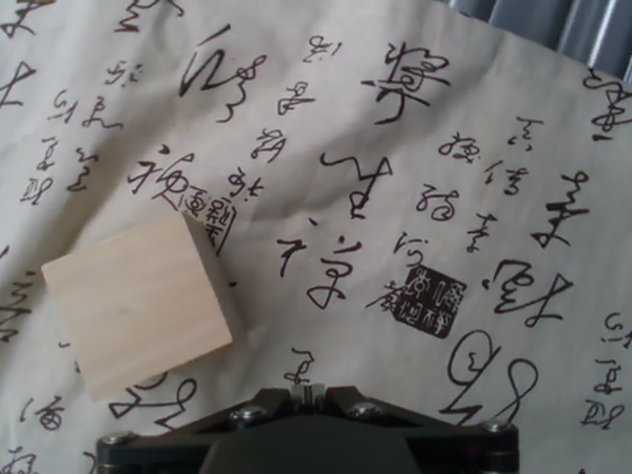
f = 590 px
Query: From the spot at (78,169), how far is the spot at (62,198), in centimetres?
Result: 1.6 cm
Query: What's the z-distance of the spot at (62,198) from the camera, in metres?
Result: 0.292 m
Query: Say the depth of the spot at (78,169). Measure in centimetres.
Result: 29.3 cm
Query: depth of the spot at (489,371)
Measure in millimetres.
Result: 292 mm
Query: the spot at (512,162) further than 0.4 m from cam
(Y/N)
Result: N
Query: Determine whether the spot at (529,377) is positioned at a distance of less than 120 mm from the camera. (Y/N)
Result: N
